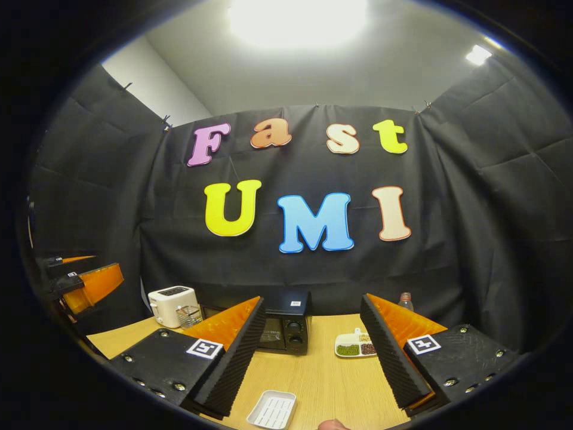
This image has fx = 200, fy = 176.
Which is closer: point 307,339, point 216,117? Return JSON.

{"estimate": "point 307,339"}

Is it the case that point 242,190 lies farther from the camera than point 379,239? Return JSON.

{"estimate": true}

Estimate depth: point 234,257. Use centimeters. Roughly is fine. Return JSON.

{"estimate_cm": 88}

Range to point 293,125 (centimeters)? Roughly is fine. Return JSON.

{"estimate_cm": 100}

What is the direct line distance between point 242,190 and point 307,339 (centimeters)? Roughly is fine. Return JSON.

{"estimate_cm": 79}

What is the depth value of point 382,222 (centimeters)? Roughly is fine. Return JSON.

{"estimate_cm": 80}

